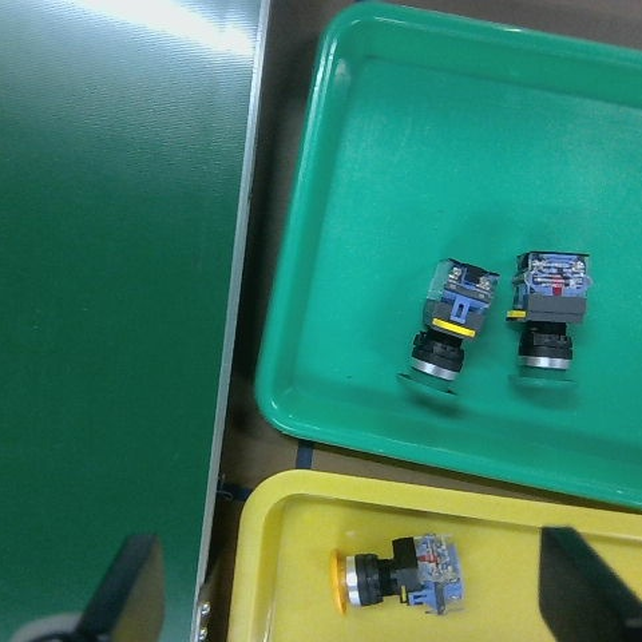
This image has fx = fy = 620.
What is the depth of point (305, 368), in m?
0.386
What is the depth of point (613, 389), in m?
0.375
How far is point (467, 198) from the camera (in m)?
0.374
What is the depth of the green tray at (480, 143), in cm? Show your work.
Physical size ≈ 25.2 cm
Edge pixels: (486, 475), (570, 39)
Size in pixels = √((570 − 486)² + (475 − 39)²) = 444 px
Distance = focal length × physical size ÷ size in pixels = 620 × 25.2 ÷ 444 = 35.2 cm
